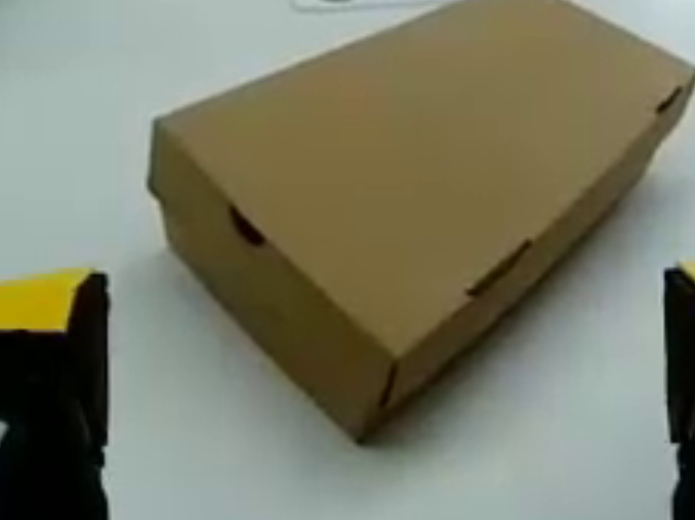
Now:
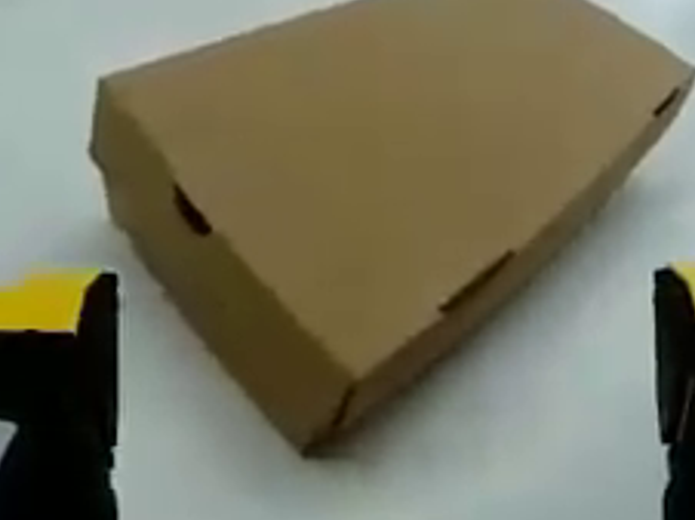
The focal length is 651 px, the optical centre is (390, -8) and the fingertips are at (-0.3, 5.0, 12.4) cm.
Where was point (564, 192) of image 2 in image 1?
[576, 185]
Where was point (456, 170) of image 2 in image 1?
[476, 175]
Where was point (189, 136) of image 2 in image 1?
[240, 164]
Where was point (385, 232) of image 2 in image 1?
[417, 232]
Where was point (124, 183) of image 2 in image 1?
[181, 211]
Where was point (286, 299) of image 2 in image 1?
[333, 294]
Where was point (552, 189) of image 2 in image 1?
[565, 183]
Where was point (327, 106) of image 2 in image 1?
[357, 128]
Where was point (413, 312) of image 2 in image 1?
[446, 297]
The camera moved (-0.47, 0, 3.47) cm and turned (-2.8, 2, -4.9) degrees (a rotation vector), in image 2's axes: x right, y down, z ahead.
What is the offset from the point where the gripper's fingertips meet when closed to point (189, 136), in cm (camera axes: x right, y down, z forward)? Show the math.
Same point in image 1: (240, 164)
Lens distortion: small
Without the rotation = (240, 164) rotated by (2.8, -2, 4.9) degrees = (205, 117)
Disparity in y = 117 - 136 = -19 px
Pixels from centre = 117 - (-8) = 125 px
Depth = (focal length * move down - pixels from centre * move ahead) / disparity = (651 * 0 - 125 * 3.47) / (-19) = (0 - 433.75) / (-19) = -433.75 / (-19) = 22.8 cm
Right of the camera: about -7.4 cm
Down from the camera: about 5.3 cm
From the fingertips = (right, down, depth) - fingertips = (-7.4, 5.3, 22.8) - (-0.3, 5.0, 12.4) = (-7.1, 0.3, 10.4) cm
Between the fingers? no
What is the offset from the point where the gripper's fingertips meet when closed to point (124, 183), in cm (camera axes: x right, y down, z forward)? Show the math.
Same point in image 1: (181, 211)
Lens distortion: large, but it mostly cancels out here
Without the rotation = (181, 211) rotated by (2.8, -2, 4.9) degrees = (142, 159)
Disparity in y = 159 - 183 = -24 px
Pixels from centre = 159 - (-8) = 167 px
Depth = (focal length * move down - pixels from centre * move ahead) / disparity = (651 * 0 - 167 * 3.47) / (-24) = (0 - 579.49) / (-24) = -579.49 / (-24) = 24.1 cm
Right of the camera: about -10.8 cm
Down from the camera: about 7.8 cm
From the fingertips = (right, down, depth) - fingertips = (-10.8, 7.8, 24.1) - (-0.3, 5.0, 12.4) = (-10.5, 2.8, 11.7) cm
Between the fingers? no
